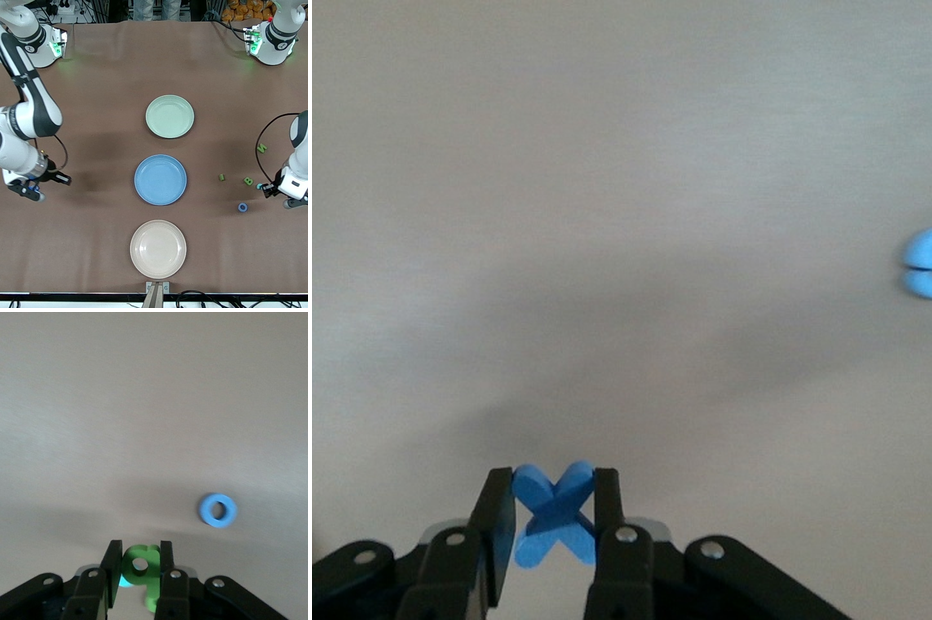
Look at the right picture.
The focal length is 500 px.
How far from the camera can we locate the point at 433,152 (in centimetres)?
24.6

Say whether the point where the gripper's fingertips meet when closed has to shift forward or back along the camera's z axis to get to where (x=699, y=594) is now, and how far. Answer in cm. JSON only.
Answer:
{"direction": "back", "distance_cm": 5.7}

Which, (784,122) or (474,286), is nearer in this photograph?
(784,122)

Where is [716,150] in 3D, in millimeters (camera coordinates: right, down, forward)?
(43, -74, 235)

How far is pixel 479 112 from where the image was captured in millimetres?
241

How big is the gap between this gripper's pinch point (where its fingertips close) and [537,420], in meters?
0.106

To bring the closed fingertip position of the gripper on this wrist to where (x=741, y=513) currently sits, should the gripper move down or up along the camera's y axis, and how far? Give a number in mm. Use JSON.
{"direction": "down", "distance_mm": 46}

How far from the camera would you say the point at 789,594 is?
0.096 metres

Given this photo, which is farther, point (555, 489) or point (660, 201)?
point (660, 201)

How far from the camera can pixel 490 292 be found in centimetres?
25.6

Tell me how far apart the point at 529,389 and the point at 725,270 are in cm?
11.8

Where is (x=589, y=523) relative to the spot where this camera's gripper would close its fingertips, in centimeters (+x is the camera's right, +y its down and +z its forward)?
(1.3, 0.4, -1.3)

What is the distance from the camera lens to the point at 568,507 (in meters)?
0.149

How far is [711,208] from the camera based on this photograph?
0.785 ft

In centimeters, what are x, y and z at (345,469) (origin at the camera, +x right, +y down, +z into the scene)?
(-16.4, 9.5, 28.3)

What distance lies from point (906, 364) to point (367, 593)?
23.8cm

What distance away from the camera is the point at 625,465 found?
0.266 m

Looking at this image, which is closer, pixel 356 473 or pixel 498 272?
pixel 498 272

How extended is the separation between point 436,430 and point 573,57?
207 mm

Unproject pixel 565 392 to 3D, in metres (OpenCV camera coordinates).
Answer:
(-0.030, 0.043, 0.262)

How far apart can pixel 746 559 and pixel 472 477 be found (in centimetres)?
20.6

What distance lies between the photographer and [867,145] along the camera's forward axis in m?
0.229

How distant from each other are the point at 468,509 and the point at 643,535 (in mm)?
197

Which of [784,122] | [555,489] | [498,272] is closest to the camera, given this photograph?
[555,489]

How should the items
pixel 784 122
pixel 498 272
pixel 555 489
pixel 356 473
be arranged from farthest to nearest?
1. pixel 356 473
2. pixel 498 272
3. pixel 784 122
4. pixel 555 489

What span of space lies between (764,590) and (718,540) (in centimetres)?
1.6

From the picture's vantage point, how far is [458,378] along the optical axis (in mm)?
266
